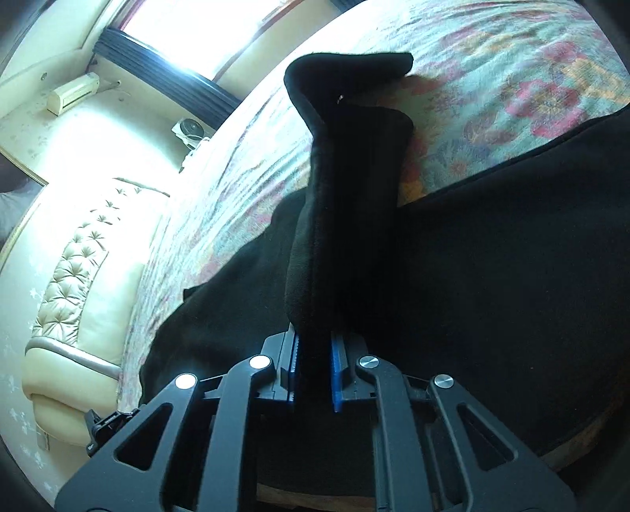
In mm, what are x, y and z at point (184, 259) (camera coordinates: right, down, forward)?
(-306, 14, 511)

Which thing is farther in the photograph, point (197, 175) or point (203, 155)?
point (203, 155)

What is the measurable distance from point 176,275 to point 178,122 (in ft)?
9.041

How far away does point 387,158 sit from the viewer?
172 millimetres

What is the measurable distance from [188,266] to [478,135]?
522mm

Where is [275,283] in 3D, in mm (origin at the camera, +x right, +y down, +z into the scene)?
(-33, 26, 204)

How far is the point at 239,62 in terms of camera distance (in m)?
2.342

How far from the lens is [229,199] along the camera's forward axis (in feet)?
1.438

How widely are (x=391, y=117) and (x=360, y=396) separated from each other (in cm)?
21.7

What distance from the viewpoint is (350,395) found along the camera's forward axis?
0.066m

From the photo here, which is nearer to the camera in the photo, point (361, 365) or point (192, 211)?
point (361, 365)

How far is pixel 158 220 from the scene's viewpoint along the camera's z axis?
4.505 feet

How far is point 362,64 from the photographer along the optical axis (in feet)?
0.658

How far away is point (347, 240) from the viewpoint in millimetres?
149

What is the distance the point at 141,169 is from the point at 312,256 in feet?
6.818

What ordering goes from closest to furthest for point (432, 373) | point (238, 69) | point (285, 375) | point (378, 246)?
point (285, 375) < point (432, 373) < point (378, 246) < point (238, 69)

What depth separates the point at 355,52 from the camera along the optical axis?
1.253 feet

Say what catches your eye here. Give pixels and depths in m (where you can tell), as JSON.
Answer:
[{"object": "bedspread", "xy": [492, 71]}, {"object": "cream tufted headboard", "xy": [67, 284]}, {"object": "pants", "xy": [492, 256], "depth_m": 0.104}, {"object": "black fabric", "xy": [347, 197]}]
